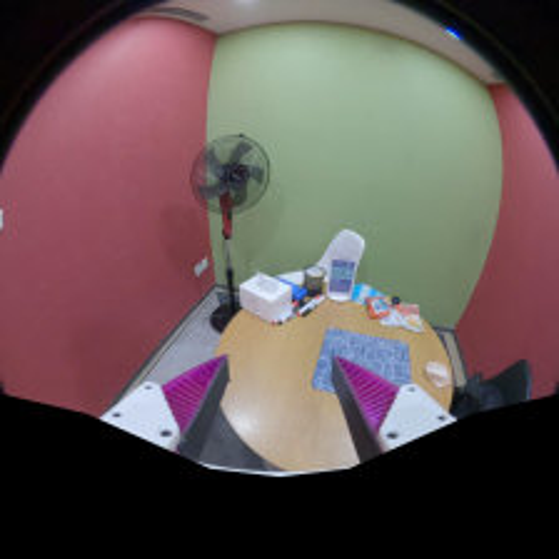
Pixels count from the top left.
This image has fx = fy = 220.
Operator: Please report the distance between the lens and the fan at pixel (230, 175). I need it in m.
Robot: 1.000
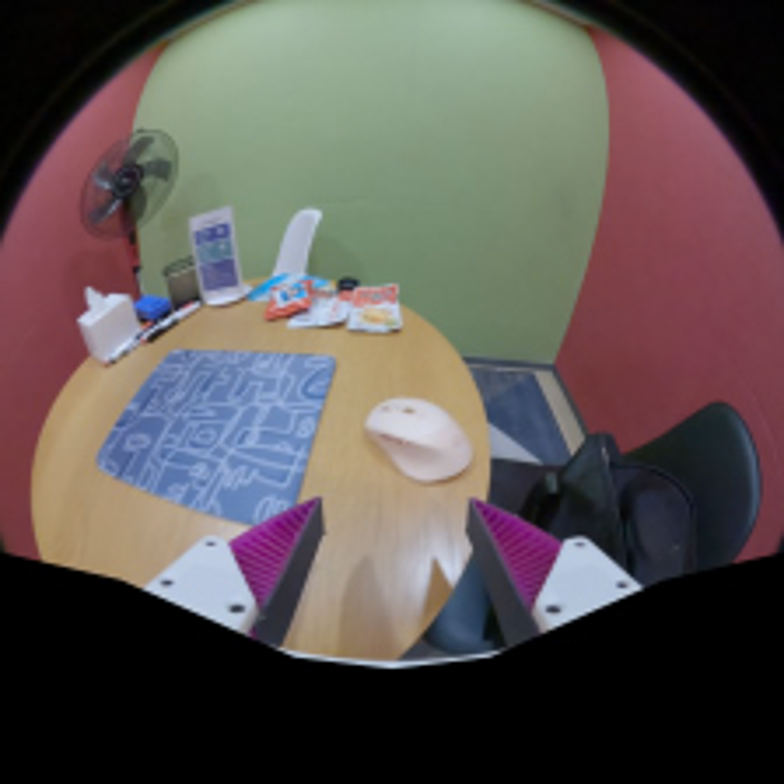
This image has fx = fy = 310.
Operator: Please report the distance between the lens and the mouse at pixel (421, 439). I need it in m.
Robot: 0.275
